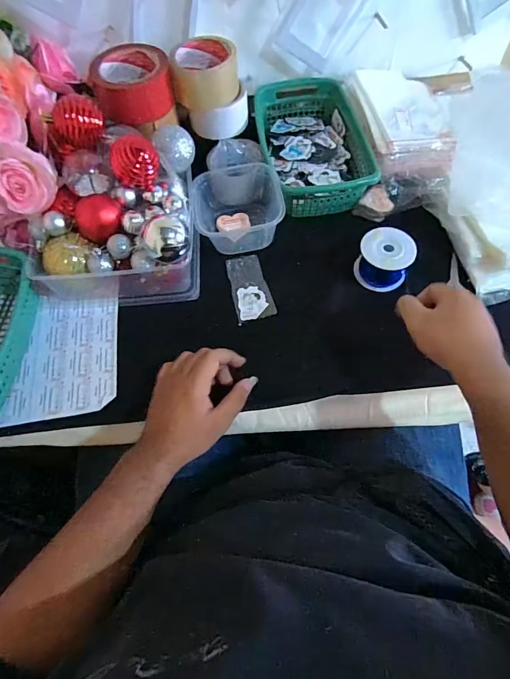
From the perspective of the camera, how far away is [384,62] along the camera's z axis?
0.633 meters

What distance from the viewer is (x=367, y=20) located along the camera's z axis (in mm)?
573

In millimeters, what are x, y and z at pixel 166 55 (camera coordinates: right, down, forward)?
(-121, -386, 532)

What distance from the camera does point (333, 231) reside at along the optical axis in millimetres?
565

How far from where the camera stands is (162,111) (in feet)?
1.811

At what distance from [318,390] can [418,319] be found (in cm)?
13.6

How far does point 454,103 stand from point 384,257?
0.348m

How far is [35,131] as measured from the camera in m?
0.490

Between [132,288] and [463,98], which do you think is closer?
[132,288]

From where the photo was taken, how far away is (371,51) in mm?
617

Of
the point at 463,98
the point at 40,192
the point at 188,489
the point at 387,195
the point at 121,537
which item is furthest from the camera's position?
the point at 463,98

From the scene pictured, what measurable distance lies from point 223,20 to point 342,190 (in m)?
0.298

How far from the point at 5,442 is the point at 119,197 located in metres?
0.325

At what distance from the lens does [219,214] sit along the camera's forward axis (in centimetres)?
58.5

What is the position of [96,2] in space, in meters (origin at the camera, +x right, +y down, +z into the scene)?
(-0.212, -0.452, 0.525)

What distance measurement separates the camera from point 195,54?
57.1cm

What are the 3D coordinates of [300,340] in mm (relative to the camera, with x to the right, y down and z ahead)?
(57, 2, 488)

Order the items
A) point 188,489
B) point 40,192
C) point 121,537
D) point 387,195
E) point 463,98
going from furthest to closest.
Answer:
point 463,98 → point 387,195 → point 40,192 → point 188,489 → point 121,537

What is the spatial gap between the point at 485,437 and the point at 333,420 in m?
0.185

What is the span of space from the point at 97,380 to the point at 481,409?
41.3 cm

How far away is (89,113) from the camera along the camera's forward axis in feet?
1.481

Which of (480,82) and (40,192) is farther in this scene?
(480,82)

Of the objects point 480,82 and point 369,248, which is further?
point 480,82
